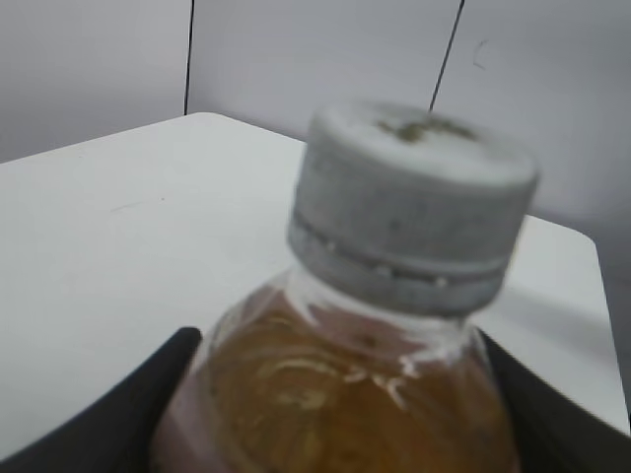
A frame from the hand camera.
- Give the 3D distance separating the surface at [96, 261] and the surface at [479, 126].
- 47.8 cm
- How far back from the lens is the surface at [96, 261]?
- 38.2 cm
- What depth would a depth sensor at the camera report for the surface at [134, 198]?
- 48.1 cm
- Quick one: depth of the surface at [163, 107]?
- 77.9 cm
